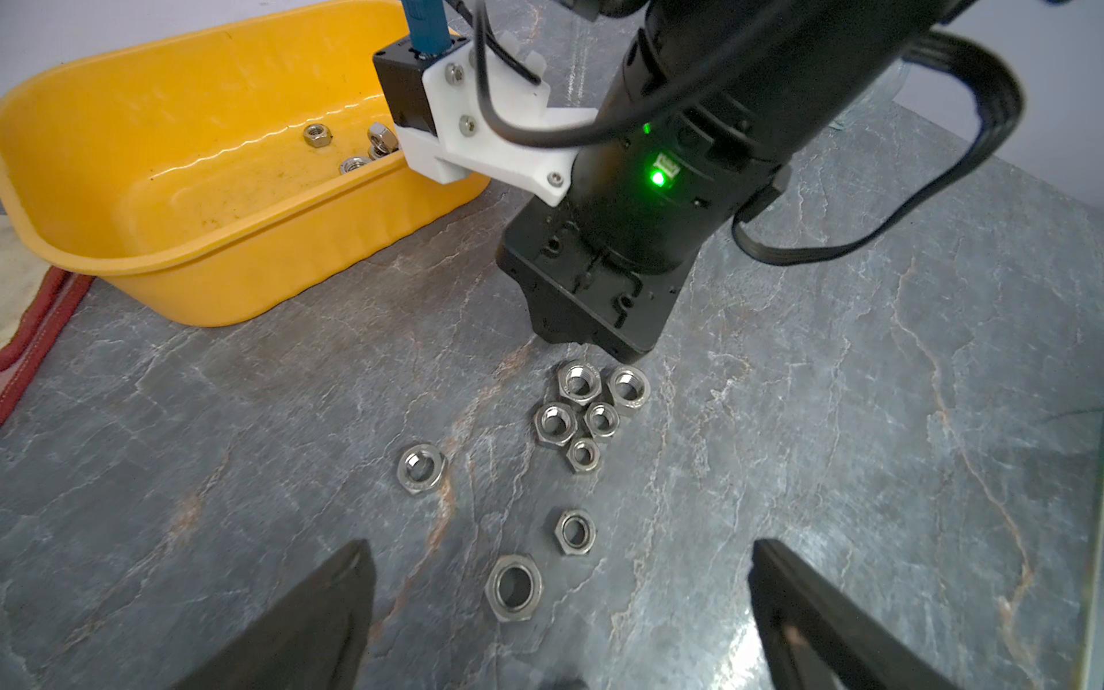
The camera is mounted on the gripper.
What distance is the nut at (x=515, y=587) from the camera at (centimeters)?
Roughly 17.6 centimetres from the viewpoint.
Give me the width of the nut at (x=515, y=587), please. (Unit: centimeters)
Just about 2.6 centimetres.
